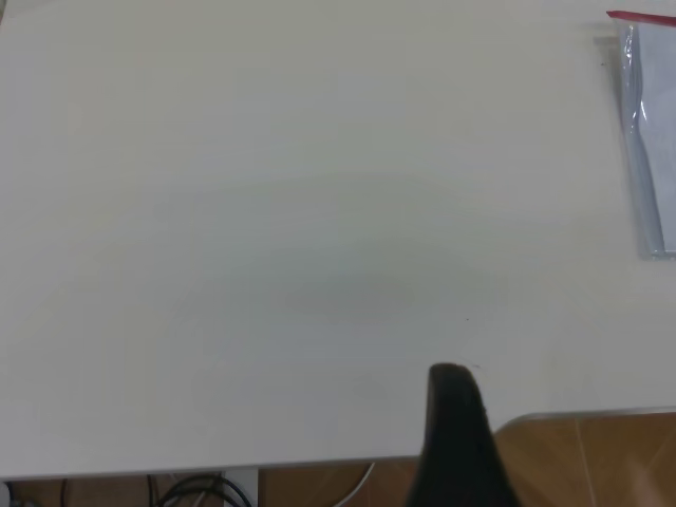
(1) camera to the brown floor located at (x=602, y=455) distance pls
Solution: Roughly 124.7 centimeters from the viewpoint.
(2) camera to the spot at pixel (x=267, y=324) distance pls
Solution: Roughly 49.6 centimeters from the viewpoint.
(3) camera to the spot at pixel (x=200, y=192) distance pls
Solution: Roughly 54.6 centimeters from the viewpoint.
(4) camera to the spot at pixel (x=295, y=450) distance pls
Solution: Roughly 45.7 centimeters from the viewpoint.
(5) camera to the spot at pixel (x=444, y=314) distance pls
Solution: Roughly 49.6 centimeters from the viewpoint.
(6) camera to the spot at pixel (x=288, y=465) distance pls
Solution: Roughly 45.9 centimeters from the viewpoint.
(7) What's the distance from my viewpoint to the spot at pixel (x=334, y=127)?
Solution: Estimated at 57.1 centimeters.
(8) The spot at pixel (x=110, y=131) — depth?
Solution: 57.4 centimeters or so.
